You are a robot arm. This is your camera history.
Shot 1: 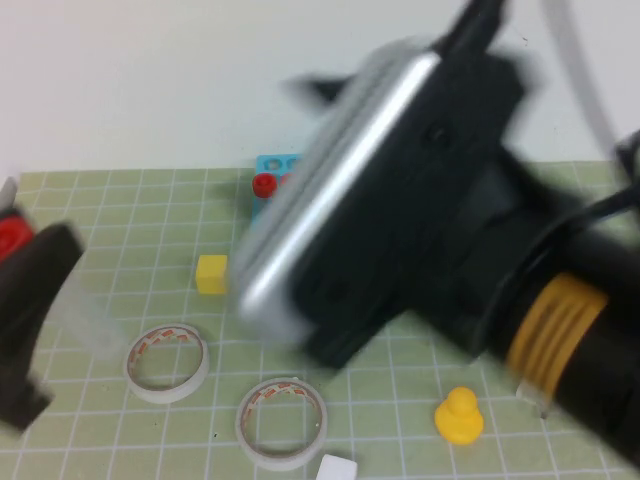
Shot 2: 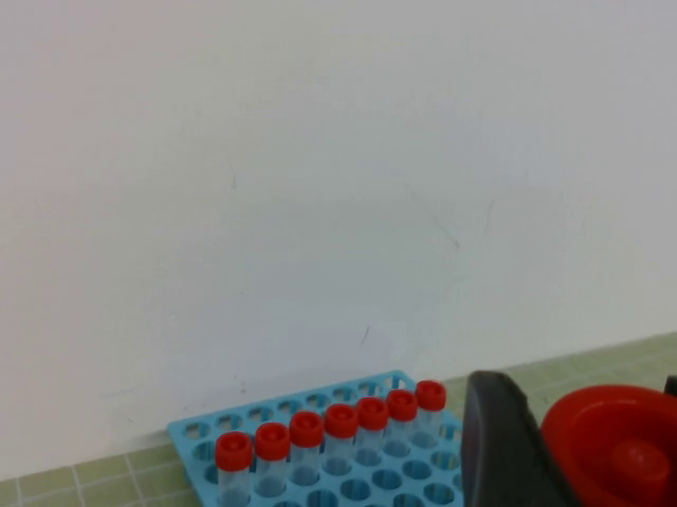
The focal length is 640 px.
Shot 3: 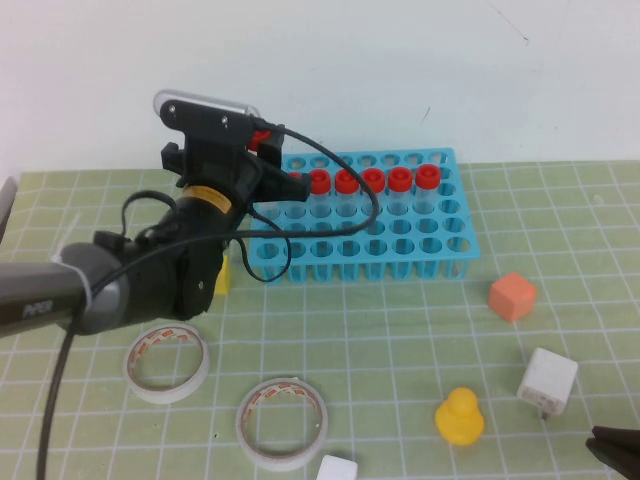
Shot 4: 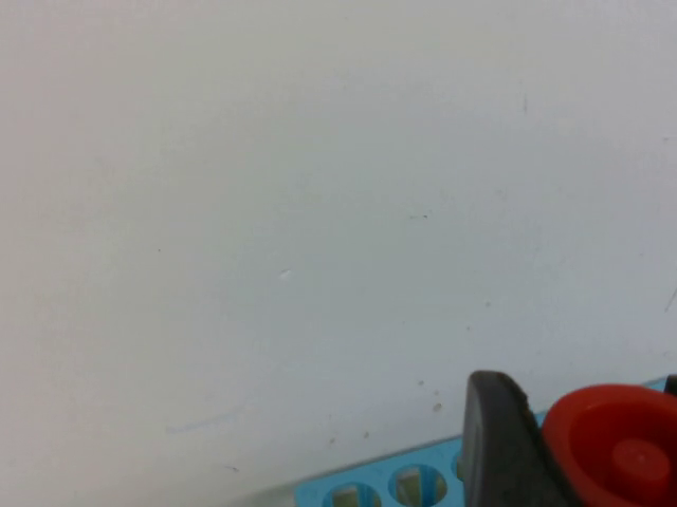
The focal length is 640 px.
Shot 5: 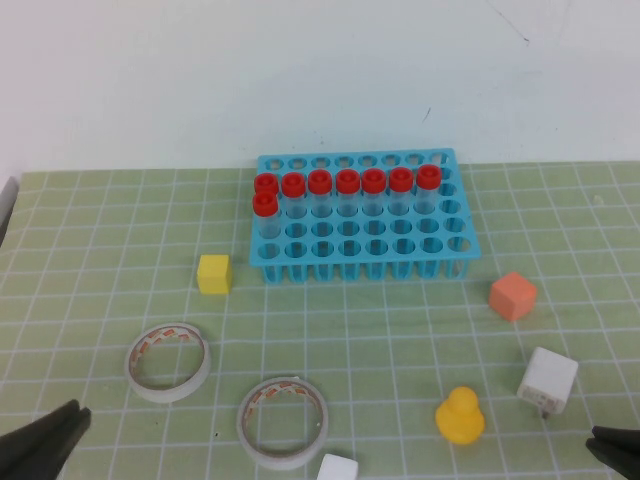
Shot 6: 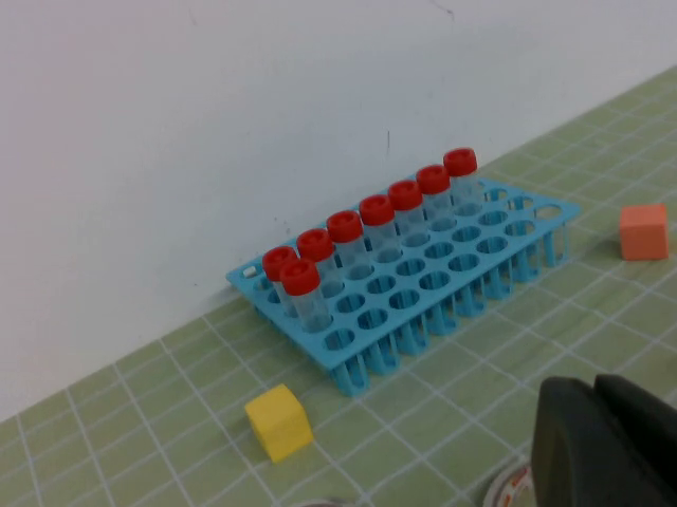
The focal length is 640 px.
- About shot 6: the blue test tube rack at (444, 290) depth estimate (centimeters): 54.2
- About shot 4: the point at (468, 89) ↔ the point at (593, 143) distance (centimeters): 7.6
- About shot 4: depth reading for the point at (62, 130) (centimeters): 26.1
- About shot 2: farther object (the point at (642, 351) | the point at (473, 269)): point at (642, 351)
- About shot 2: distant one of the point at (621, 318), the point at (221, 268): point at (621, 318)
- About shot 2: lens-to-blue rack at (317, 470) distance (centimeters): 58.8
